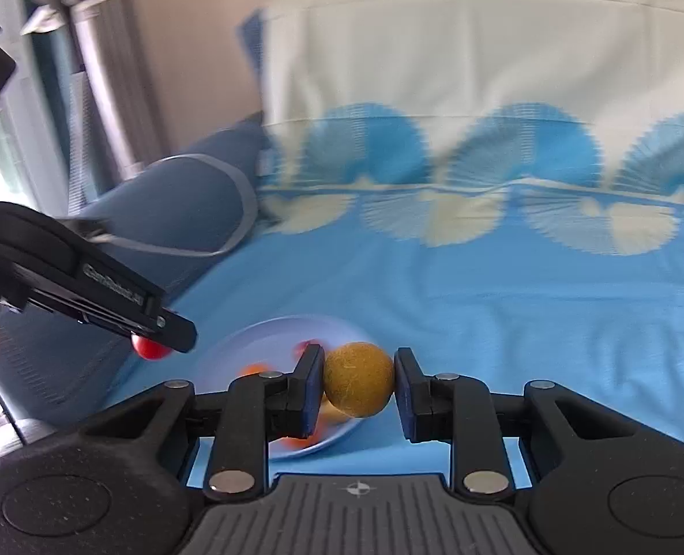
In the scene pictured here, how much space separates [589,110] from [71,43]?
3.386 ft

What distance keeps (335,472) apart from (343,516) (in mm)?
302

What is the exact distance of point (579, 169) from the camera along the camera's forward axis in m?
0.586

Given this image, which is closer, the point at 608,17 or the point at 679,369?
the point at 679,369

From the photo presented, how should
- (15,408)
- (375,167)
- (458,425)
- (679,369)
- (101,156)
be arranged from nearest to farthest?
(458,425)
(679,369)
(15,408)
(375,167)
(101,156)

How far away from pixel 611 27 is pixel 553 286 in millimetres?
441

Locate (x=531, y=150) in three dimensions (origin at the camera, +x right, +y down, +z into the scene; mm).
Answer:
(308, -205, 635)

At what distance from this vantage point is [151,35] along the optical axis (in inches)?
38.99

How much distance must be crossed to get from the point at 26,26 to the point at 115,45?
0.263 m

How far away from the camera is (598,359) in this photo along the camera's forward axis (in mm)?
379

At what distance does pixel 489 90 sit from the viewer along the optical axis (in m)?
0.629

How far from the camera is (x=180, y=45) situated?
98.1cm

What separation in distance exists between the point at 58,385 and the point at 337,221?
0.514m

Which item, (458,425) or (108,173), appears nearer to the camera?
(458,425)

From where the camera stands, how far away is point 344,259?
62.8cm

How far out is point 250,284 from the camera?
624 mm

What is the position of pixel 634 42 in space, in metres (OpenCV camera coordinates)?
(0.467, -0.372, 0.497)

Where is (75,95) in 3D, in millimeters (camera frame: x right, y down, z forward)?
(-643, -422, 820)

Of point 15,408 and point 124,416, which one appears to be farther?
point 15,408

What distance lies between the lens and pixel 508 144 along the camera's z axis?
64.7cm

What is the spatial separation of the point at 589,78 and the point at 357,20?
1.336 ft

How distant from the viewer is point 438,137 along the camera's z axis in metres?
0.690

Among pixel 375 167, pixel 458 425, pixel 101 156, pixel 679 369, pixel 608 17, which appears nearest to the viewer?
pixel 458 425
